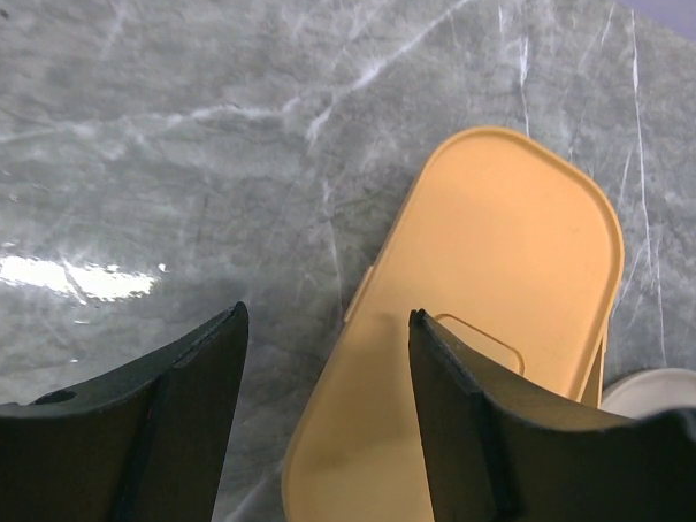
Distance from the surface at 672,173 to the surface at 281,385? approx. 308 mm
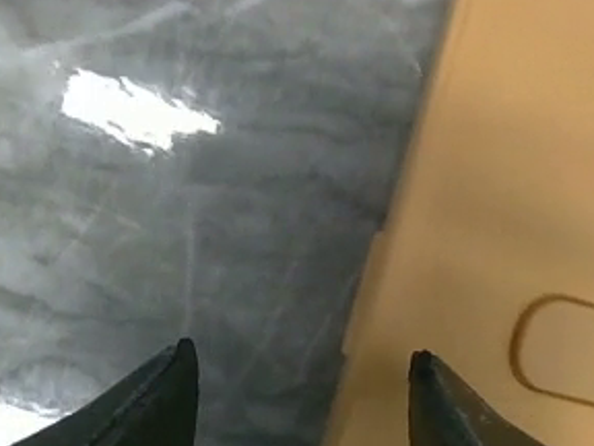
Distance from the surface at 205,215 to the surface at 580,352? approx. 79 mm
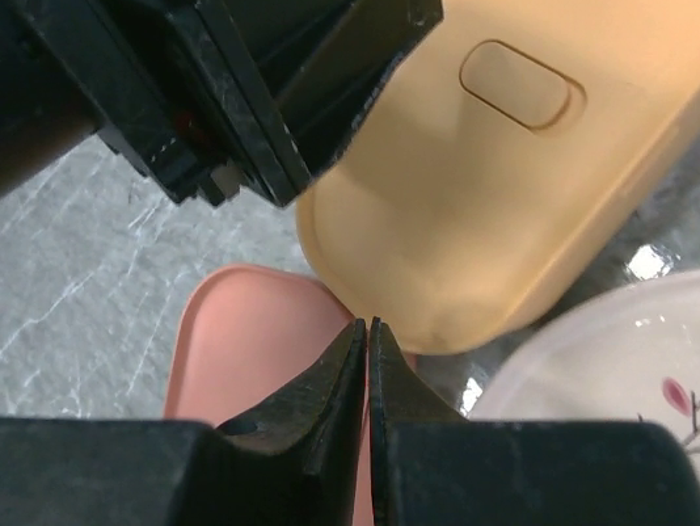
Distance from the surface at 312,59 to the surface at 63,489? approx. 110 mm
